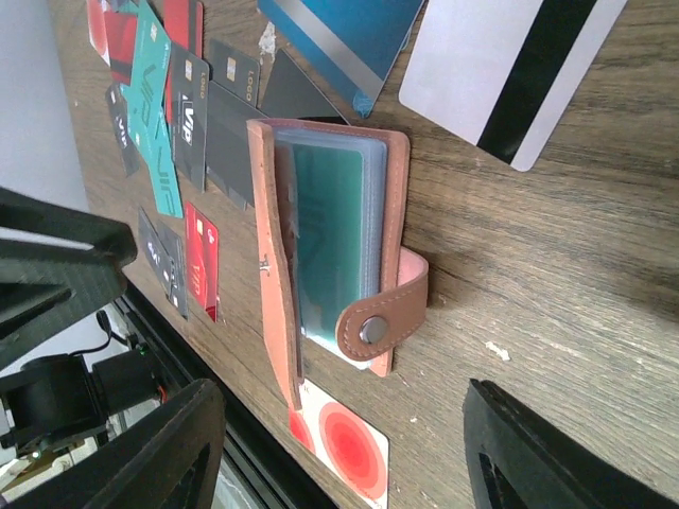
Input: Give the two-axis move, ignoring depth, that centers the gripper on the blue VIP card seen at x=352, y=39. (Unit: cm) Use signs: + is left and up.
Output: -0.3, +7.9
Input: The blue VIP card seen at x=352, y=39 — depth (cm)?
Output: 15.3
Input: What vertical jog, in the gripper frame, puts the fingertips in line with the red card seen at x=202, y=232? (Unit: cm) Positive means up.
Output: -4.4
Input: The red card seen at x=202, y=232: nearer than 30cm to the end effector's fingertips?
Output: Yes
